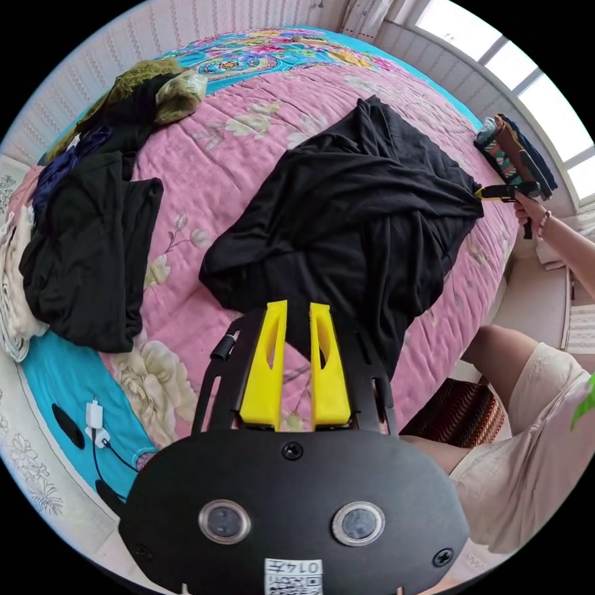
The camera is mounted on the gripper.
Which of these two is further from the camera: the point at [438, 220], the point at [164, 272]? Use a full sentence.
Answer: Of the two, the point at [438, 220] and the point at [164, 272], the farther is the point at [438, 220].
How far off is the black long sleeve near [352, 216] from whoever took this picture? Use a full sentence.
Answer: From the viewpoint of this photo, the black long sleeve near [352, 216] is 26.9 centimetres away.
How far does the point at [250, 264] lie from the point of view of this shot? Use a full sentence.
Answer: The camera is separated from the point at [250, 264] by 25.4 centimetres.
how far away is the point at [346, 303] from the black long sleeve near [352, 216]
Use a full sentence.
Answer: The estimated distance from the point at [346, 303] to the black long sleeve near [352, 216] is 13.4 centimetres.
What's the camera depth reading for the point at [346, 303]? Use a full sentence.
Answer: In this image, the depth of the point at [346, 303] is roughly 25.7 centimetres.
What's the distance from my viewpoint to the point at [150, 338]? Use a full sentence.
Answer: The range from the camera to the point at [150, 338] is 23.5 centimetres.
From the camera, how far is the point at [162, 217]? Use a full sentence.
Answer: The depth of the point at [162, 217] is 24.7 centimetres.
